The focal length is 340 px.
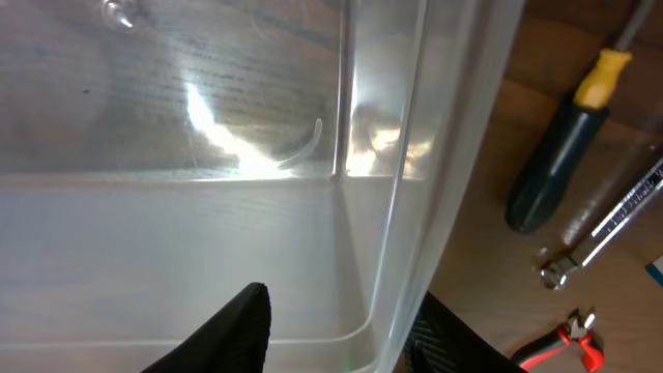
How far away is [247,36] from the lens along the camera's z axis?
5.40 inches

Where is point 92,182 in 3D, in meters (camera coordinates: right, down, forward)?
(-0.129, -0.001, 0.182)

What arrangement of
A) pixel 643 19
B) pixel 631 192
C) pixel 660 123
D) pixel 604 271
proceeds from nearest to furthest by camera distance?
1. pixel 643 19
2. pixel 660 123
3. pixel 631 192
4. pixel 604 271

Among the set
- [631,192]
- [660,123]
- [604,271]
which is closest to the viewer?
[660,123]

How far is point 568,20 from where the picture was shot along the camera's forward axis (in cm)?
13.5

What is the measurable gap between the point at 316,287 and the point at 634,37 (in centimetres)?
18.5

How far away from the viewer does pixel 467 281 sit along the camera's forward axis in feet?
0.81

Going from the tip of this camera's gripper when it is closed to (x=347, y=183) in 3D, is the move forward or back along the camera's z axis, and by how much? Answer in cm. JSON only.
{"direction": "forward", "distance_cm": 8.6}

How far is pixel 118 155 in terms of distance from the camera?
172 mm

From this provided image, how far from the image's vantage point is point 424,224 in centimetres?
18.2

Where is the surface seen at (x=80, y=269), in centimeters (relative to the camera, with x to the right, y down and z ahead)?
(-17.1, 5.8, 22.9)

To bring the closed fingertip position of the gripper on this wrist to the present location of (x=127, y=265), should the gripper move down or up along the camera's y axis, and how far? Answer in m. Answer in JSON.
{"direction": "down", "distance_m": 0.020}

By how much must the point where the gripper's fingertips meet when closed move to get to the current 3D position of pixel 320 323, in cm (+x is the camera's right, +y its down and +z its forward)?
(-0.4, 4.3, 9.3)

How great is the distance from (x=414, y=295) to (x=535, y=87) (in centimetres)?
12.6

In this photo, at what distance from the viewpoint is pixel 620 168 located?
0.18 m

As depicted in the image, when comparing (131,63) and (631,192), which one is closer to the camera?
(131,63)

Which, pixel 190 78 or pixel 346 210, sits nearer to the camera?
pixel 190 78

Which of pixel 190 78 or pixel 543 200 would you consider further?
pixel 543 200

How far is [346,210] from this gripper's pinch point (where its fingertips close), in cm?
9.0

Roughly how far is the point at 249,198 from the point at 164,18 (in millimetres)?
95

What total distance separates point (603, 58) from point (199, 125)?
179mm

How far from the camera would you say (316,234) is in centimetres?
18.3

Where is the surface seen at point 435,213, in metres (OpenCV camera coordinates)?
(0.059, 0.016, 0.184)

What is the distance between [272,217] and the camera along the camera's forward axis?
0.19 m

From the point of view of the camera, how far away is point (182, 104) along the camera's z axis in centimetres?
15.5

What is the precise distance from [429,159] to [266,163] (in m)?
0.08

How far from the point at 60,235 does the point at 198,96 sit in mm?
141
